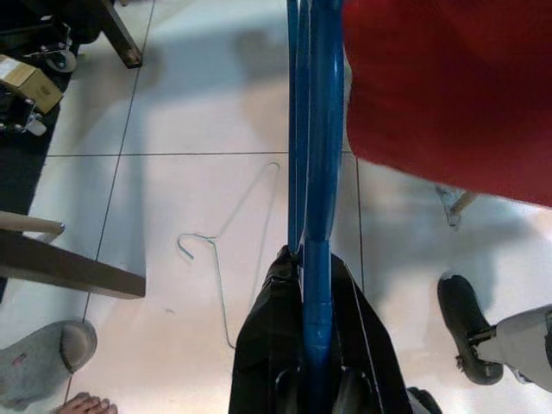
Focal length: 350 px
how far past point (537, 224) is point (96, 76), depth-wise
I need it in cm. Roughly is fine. 22 centimeters
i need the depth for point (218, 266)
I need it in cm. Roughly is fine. 72 centimeters
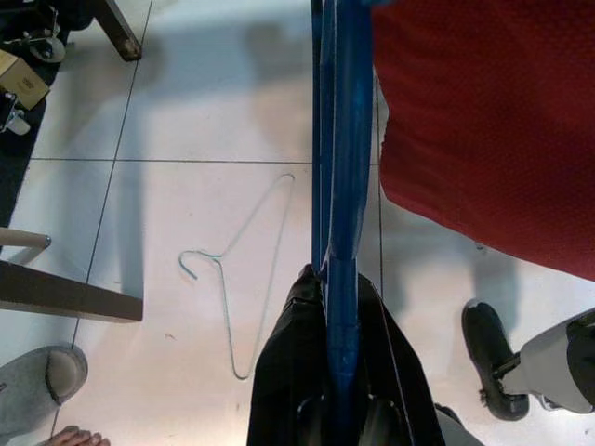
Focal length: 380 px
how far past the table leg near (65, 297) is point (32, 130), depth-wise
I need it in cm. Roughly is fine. 34 centimeters
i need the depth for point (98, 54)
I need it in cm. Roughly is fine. 89 centimeters
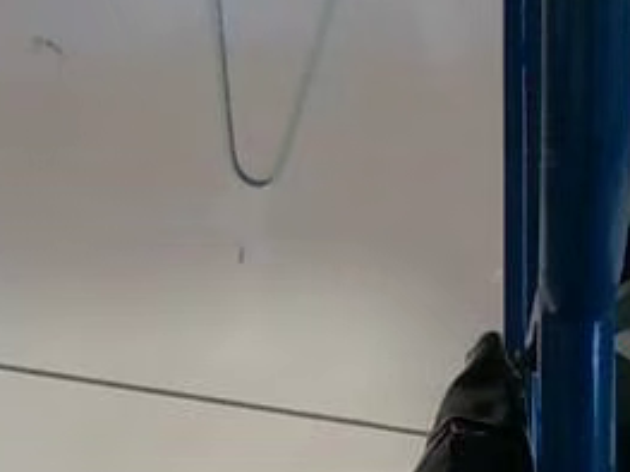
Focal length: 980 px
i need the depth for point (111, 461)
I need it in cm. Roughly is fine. 65 centimeters
